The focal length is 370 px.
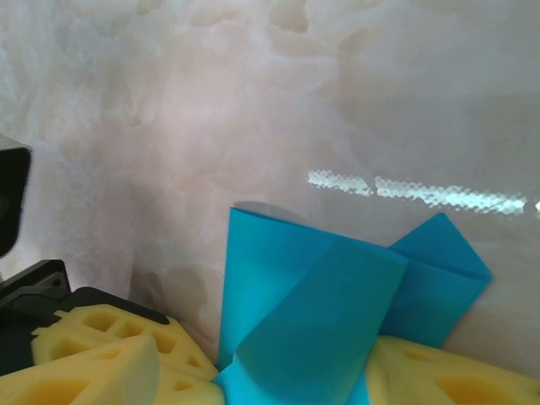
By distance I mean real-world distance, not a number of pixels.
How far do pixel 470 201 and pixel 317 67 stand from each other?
2.03 inches

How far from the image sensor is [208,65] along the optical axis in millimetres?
127

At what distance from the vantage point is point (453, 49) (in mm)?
80

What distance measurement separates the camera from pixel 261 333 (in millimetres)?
105

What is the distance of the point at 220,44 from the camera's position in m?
0.123

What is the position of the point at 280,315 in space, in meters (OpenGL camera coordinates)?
(0.003, -0.031, -0.101)

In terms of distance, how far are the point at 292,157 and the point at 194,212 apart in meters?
0.049

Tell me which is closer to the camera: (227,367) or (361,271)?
(361,271)

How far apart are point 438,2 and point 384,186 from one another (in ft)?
0.135

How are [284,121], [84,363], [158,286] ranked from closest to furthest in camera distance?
[84,363] < [284,121] < [158,286]

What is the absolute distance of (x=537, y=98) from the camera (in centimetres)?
7.1

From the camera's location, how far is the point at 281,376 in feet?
0.332

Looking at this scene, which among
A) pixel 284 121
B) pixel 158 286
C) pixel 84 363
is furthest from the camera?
pixel 158 286

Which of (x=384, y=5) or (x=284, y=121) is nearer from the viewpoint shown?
(x=384, y=5)

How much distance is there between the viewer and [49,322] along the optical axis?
121 millimetres

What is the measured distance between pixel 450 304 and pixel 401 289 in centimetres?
1.1

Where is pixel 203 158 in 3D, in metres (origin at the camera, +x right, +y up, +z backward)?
(-0.024, 0.016, -0.133)

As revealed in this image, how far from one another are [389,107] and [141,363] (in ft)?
0.269

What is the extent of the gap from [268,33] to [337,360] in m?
0.094

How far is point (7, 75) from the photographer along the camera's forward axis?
0.260 metres

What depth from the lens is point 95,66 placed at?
0.177 meters

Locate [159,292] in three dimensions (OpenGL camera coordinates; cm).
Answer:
(-4.7, -3.9, -15.7)

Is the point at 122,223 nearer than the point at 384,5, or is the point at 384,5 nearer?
the point at 384,5
